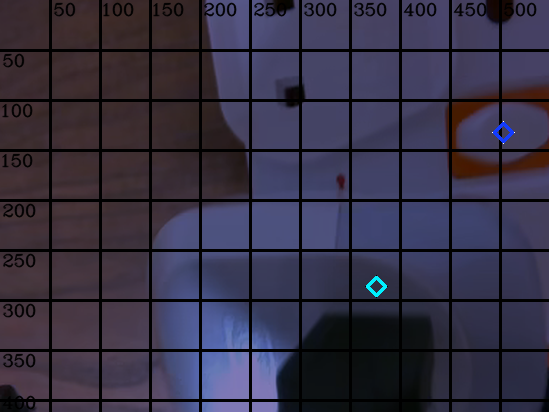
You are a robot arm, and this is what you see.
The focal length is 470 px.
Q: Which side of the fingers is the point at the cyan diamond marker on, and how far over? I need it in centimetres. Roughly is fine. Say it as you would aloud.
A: two centimetres right
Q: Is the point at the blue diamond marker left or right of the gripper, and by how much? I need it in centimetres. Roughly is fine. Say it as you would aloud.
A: five centimetres right
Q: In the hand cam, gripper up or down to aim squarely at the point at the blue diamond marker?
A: up
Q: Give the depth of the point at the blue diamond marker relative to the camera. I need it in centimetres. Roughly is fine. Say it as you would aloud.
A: nine centimetres
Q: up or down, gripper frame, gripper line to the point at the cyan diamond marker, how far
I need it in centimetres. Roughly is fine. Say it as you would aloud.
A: four centimetres up
